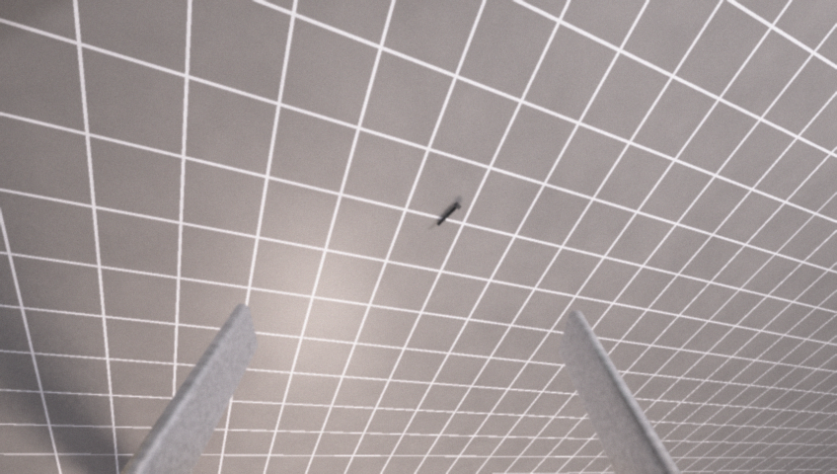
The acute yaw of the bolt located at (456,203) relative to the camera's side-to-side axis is 46 degrees.
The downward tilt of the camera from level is 55 degrees.
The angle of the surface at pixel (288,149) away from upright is 90 degrees.
